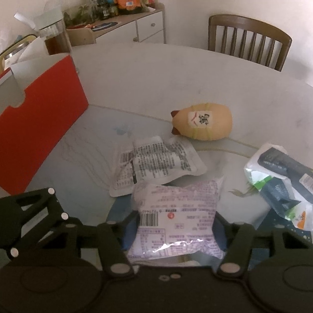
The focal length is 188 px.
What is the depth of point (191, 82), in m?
0.324
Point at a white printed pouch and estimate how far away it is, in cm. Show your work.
Position in the image: (155, 162)
Edges: (112, 172), (195, 150)
Apparent span = sqrt((195 - 112)^2 + (172 - 150)^2) = 86 px
Real span: about 10.5 cm
Distance = focal length * real span / apparent span = 188 * 10.5 / 86 = 23.0 cm
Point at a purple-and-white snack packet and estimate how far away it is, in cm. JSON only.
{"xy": [177, 210], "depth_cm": 12.5}
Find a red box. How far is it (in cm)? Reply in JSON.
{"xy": [30, 130], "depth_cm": 19.4}
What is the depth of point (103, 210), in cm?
19.6
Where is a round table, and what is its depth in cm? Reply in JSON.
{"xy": [280, 105], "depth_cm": 29.4}
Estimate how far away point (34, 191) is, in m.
0.134
